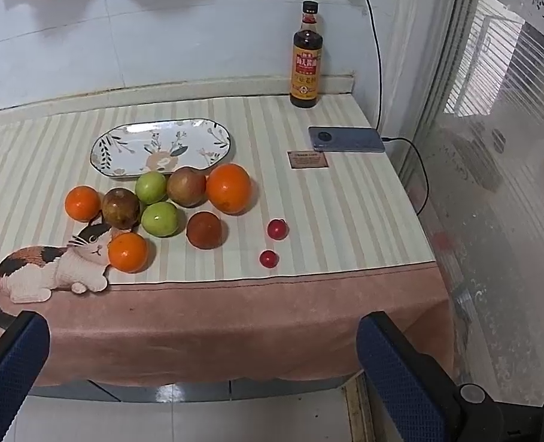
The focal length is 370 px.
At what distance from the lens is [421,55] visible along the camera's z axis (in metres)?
0.662

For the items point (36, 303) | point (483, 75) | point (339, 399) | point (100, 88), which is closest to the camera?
point (36, 303)

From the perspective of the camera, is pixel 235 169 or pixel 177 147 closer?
pixel 235 169

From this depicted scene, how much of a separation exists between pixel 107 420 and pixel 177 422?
23.9 centimetres

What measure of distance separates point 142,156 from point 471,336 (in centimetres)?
73.2

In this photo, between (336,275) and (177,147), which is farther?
(177,147)

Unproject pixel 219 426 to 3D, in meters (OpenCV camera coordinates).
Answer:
(-0.144, 0.668, 1.065)

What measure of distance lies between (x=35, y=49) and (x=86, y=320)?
60.0 cm

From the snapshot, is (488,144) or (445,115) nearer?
(488,144)

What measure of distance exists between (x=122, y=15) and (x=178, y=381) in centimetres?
71.8

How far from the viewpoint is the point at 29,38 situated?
60.2 centimetres

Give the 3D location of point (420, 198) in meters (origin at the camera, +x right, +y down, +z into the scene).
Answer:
(0.345, -0.048, 0.809)

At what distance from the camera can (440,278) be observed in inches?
22.47

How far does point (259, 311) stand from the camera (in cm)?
51.5

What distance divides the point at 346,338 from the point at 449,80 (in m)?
0.531

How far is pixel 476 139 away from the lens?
0.604 meters

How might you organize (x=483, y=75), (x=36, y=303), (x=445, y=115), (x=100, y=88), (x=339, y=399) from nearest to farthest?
(x=36, y=303) → (x=483, y=75) → (x=445, y=115) → (x=100, y=88) → (x=339, y=399)

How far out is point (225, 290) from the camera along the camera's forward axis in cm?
53.1

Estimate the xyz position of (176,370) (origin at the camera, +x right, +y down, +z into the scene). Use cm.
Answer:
(-14.8, 24.8, 56.2)

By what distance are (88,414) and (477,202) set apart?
4.150 ft

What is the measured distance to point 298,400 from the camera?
114.3 centimetres

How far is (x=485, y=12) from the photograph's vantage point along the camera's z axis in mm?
498

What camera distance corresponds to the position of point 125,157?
0.676 meters
